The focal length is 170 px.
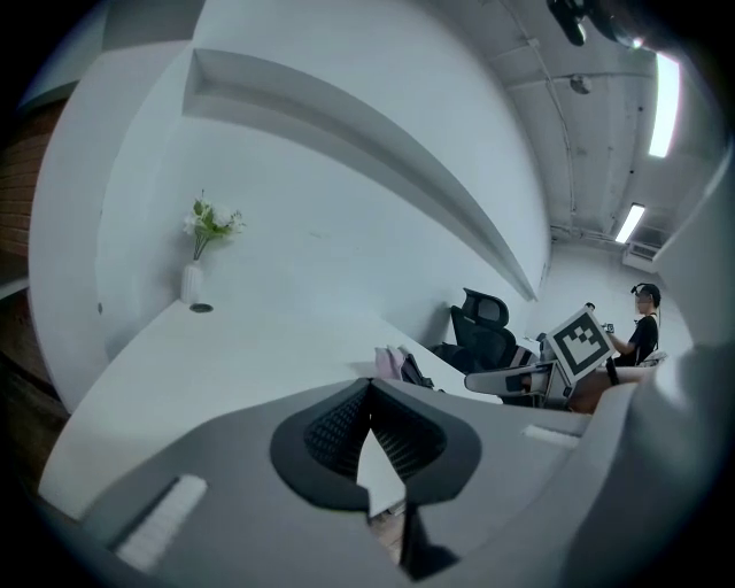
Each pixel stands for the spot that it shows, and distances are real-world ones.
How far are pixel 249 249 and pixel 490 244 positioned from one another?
159.8cm

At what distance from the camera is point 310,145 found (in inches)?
18.09

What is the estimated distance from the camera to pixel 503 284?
1637 millimetres

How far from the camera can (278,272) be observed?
54.1 cm

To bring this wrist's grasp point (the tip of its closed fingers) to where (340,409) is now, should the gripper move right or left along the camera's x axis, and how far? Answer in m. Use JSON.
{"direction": "left", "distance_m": 0.021}

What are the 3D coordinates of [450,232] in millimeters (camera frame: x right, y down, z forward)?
(483, -354, 923)

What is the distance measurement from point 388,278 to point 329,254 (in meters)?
0.30

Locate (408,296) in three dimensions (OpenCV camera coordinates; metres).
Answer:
(0.210, 0.019, 0.882)

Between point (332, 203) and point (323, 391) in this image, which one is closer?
point (323, 391)

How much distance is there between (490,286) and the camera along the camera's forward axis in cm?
144.1

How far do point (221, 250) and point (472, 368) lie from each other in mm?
1175

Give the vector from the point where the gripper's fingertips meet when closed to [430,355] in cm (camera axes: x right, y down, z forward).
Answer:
(20.2, 15.7, 43.7)

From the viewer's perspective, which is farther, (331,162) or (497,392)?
(331,162)

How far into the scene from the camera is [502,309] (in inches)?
28.83

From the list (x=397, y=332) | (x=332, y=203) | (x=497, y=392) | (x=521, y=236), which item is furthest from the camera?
(x=521, y=236)

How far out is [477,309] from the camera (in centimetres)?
85.9

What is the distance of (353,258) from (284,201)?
1.050ft

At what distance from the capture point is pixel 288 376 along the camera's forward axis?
28.2cm

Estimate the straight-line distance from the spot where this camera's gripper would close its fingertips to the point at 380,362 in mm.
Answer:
240

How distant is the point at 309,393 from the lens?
0.276ft

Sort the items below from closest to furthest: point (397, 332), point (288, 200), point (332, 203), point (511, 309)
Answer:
point (288, 200)
point (332, 203)
point (397, 332)
point (511, 309)

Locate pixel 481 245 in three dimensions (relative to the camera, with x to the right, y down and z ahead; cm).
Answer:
(86.6, -36.6, 115.5)

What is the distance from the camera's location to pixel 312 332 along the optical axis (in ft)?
1.57

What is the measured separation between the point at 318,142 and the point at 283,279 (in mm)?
489

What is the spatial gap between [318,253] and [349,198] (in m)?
0.23

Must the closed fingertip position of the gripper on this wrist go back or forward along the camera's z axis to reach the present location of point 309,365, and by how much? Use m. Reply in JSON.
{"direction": "forward", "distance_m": 0.220}
